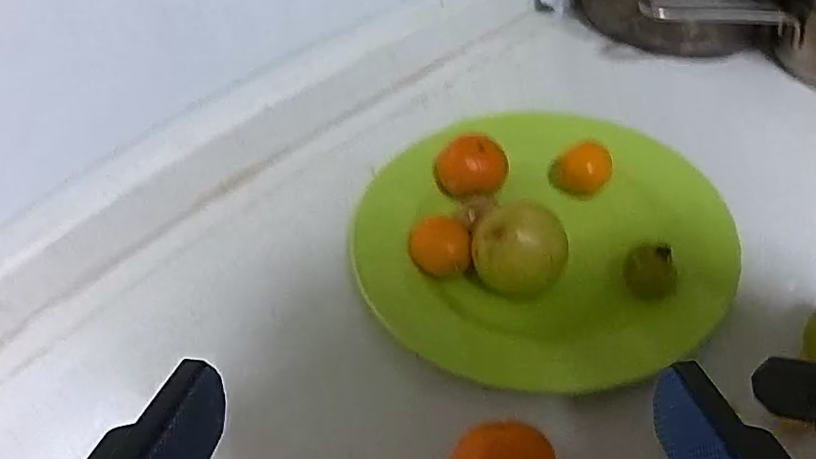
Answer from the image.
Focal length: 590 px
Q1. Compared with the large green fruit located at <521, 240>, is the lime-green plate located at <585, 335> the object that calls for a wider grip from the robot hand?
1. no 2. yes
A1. 2

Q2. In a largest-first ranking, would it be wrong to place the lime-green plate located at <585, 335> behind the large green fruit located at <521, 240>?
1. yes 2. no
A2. 1

